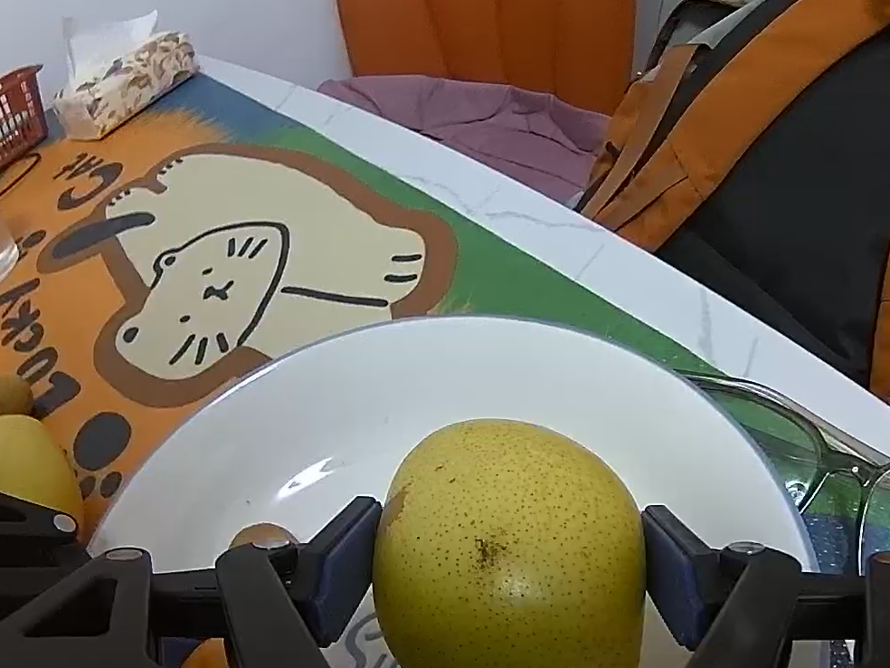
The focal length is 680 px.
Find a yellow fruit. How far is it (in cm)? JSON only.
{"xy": [19, 456], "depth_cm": 19.6}
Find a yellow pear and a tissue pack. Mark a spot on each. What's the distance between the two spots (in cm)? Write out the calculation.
Yellow pear: pixel (512, 560), depth: about 11.2 cm
Tissue pack: pixel (127, 81), depth: about 55.1 cm
Offset in the image plane: about 48.1 cm
Depth offset = 55.1 - 11.2 = 43.9 cm
Straight-line distance = sqrt(offset in the image plane^2 + depth offset^2) = sqrt(48.1^2 + 43.9^2) = 65.1 cm
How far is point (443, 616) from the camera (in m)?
0.111
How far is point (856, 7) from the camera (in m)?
0.413
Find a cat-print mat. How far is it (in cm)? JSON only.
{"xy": [200, 298], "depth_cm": 33.0}
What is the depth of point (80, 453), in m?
0.264
